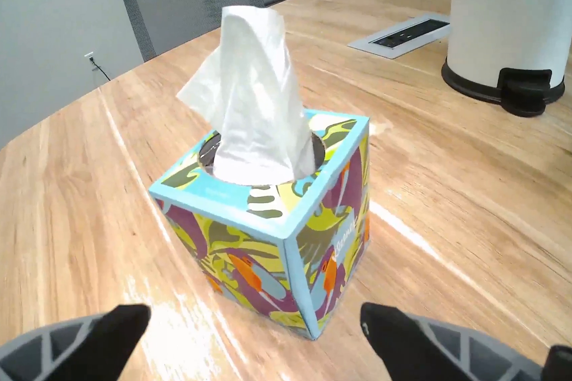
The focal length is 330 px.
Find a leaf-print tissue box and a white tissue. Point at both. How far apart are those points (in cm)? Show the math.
Leaf-print tissue box: pixel (262, 255), depth ~ 18.3 cm
White tissue: pixel (255, 102), depth ~ 17.4 cm
Offset across the image ~ 8.4 cm
Depth offset = 18.3 - 17.4 = 0.9 cm
Straight-line distance = sqrt(offset across the image**2 + depth offset**2) = sqrt(8.4**2 + 0.9**2) = 8.4 cm
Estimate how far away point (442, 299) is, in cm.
24.7
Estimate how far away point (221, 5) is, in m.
1.047
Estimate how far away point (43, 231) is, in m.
0.444
